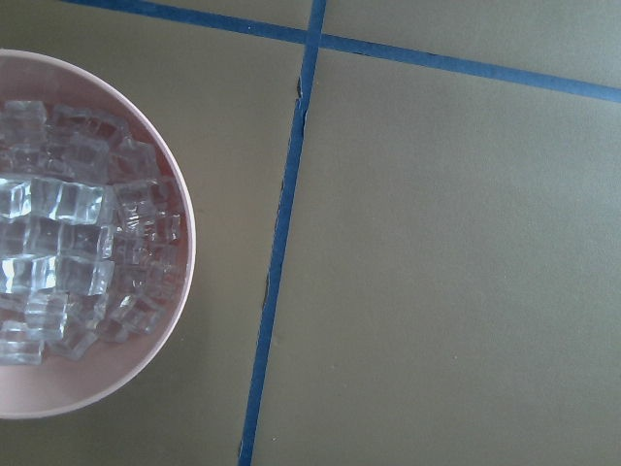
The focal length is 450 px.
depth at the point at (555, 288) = 35.4 centimetres
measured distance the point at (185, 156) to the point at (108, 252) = 9.1 centimetres
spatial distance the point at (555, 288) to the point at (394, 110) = 18.9 centimetres
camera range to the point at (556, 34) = 33.6 centimetres
